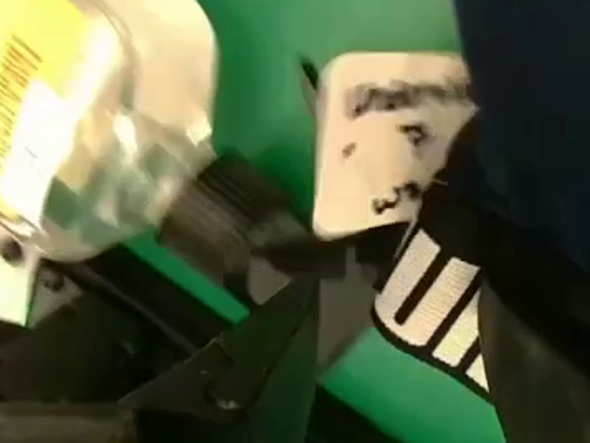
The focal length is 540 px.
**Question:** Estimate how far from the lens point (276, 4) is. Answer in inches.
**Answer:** 6 inches

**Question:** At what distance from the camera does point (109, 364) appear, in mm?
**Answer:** 162 millimetres

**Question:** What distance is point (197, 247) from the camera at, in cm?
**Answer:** 14 centimetres

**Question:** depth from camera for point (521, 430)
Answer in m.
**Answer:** 0.08 metres

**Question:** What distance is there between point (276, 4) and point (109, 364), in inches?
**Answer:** 5 inches

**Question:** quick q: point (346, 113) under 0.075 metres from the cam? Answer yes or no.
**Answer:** no

